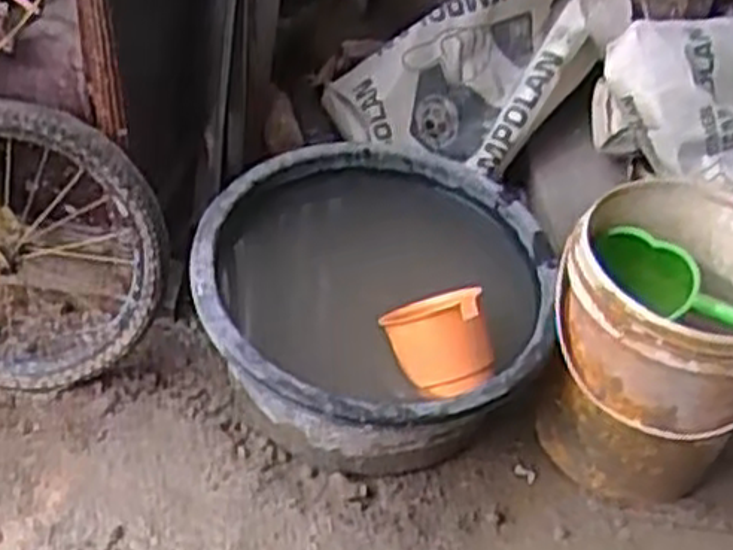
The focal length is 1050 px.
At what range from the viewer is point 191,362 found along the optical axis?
1.609m

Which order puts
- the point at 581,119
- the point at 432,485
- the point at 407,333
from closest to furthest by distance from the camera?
the point at 407,333
the point at 432,485
the point at 581,119

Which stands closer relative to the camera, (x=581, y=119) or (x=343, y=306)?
(x=343, y=306)

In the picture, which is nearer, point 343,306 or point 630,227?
point 630,227

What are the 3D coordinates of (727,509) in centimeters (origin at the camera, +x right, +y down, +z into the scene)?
(51.8, 33.5, 152.6)

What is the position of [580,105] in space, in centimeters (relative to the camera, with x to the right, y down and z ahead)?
(37.3, -29.7, 183.0)

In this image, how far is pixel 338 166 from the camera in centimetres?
162.2

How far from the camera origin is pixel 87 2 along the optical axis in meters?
1.314

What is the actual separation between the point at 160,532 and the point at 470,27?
103.5 cm

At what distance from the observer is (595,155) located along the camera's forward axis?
1.862 m

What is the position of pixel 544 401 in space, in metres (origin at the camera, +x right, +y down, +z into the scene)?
(0.258, 0.183, 1.530)

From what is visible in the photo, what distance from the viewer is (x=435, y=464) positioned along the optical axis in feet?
5.092

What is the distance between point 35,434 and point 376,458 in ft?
1.606

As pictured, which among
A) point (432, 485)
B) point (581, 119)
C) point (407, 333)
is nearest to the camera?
point (407, 333)

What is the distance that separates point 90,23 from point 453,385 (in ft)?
2.152

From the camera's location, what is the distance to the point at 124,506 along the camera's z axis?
1432 mm

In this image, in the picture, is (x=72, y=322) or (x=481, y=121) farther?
(x=481, y=121)

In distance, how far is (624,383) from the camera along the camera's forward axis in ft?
4.471

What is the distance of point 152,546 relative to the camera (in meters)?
1.406

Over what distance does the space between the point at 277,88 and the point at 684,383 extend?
3.394 ft

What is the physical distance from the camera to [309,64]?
215.5cm

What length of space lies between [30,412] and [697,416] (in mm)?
930

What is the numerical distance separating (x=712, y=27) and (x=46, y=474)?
4.084ft
